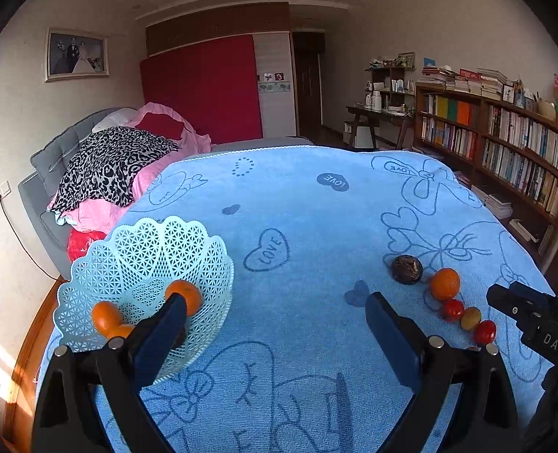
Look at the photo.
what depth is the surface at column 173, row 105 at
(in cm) 285.5 cm
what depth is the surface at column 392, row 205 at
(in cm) 36.7 cm
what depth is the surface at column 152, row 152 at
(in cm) 113.8 cm
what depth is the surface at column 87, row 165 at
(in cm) 104.3 cm
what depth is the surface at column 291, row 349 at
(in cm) 18.4 cm
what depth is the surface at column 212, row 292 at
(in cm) 22.1 cm
